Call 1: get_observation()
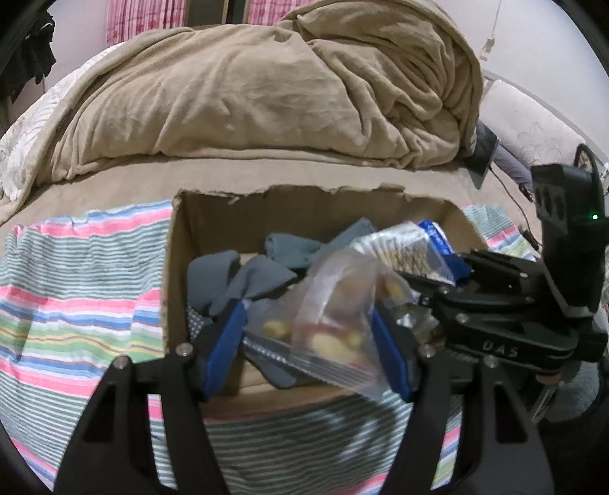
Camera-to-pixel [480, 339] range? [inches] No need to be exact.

3 inches

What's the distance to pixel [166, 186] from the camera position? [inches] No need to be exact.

11 inches

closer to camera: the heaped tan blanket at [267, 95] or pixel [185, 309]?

pixel [185, 309]

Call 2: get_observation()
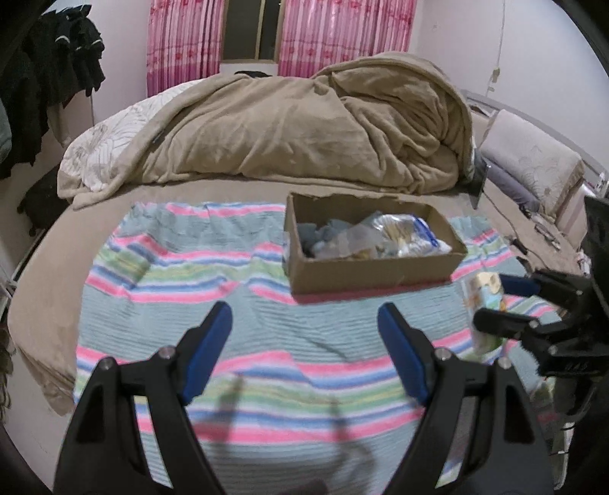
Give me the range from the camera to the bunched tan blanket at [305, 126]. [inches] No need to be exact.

19 inches

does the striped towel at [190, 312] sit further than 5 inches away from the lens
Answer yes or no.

yes

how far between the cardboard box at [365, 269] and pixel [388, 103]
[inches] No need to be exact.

20 inches

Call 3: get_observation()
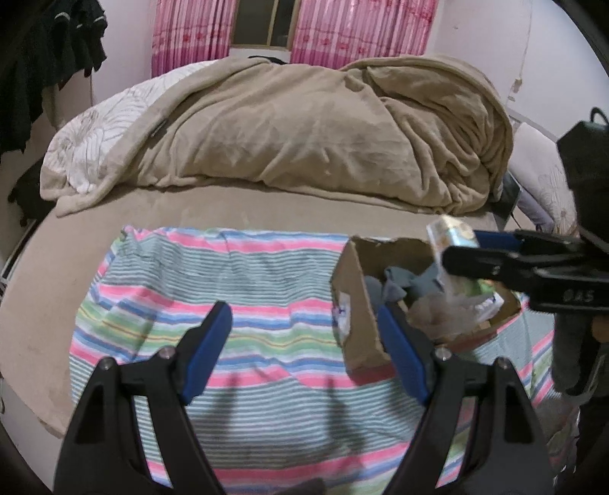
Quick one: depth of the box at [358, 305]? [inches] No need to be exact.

8 inches

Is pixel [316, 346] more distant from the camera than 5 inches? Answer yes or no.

yes

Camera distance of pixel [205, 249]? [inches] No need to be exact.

10 inches

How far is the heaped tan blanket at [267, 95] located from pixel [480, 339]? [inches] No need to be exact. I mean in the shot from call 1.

14 inches

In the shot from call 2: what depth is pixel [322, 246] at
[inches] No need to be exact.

11 inches

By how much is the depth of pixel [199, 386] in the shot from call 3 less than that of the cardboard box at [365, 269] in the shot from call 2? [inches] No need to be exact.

7 inches

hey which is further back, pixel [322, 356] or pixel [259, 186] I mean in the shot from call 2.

pixel [259, 186]

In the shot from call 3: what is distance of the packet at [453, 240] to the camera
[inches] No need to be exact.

5 inches

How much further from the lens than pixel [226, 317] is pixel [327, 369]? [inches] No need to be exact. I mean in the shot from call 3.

3 inches

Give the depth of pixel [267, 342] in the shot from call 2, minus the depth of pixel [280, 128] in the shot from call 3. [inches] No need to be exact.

-6 inches

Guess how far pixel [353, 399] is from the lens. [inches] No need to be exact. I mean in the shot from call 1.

5 inches

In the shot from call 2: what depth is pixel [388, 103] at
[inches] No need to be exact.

20 inches

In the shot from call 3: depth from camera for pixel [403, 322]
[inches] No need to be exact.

4 inches

